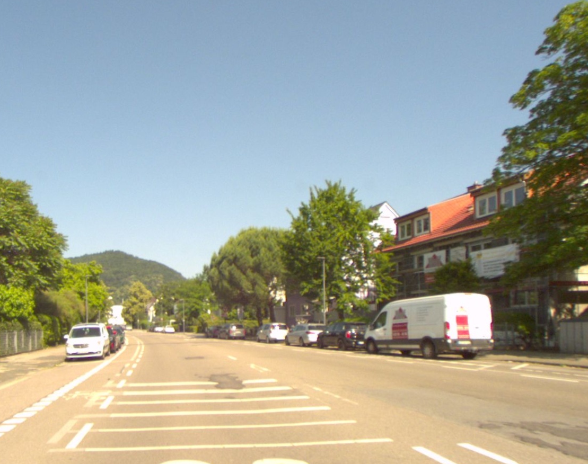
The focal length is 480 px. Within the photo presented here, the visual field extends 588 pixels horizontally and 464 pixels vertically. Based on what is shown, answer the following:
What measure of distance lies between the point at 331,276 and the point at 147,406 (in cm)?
2869

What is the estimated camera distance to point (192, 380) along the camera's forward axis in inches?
509

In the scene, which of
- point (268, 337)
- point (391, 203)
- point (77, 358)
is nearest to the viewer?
point (77, 358)

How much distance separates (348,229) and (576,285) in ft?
44.5

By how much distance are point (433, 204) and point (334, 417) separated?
32054mm

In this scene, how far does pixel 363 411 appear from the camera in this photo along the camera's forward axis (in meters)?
8.67

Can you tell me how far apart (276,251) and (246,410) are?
38.4 meters

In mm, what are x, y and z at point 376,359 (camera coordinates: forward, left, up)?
(20311, -3134, -5198)

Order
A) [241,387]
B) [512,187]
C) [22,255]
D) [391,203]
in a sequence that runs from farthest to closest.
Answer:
[391,203]
[512,187]
[22,255]
[241,387]

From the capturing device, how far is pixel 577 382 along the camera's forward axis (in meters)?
13.5

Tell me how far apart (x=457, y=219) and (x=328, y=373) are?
991 inches

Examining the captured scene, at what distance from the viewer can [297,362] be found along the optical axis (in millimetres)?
18699

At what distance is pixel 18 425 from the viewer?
702 centimetres

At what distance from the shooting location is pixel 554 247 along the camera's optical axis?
915 inches

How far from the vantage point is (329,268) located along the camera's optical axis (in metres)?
36.0

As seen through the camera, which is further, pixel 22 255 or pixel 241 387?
pixel 22 255

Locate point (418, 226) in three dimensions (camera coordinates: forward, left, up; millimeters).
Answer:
(39950, -8531, 50)

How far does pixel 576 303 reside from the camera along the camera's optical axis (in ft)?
95.6

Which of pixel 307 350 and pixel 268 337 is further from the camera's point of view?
pixel 268 337

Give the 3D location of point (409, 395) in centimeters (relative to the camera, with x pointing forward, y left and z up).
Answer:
(1057, -232, -347)

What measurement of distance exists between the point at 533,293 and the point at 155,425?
2705cm

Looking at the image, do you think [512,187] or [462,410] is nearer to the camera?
[462,410]

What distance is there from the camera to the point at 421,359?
2023 cm
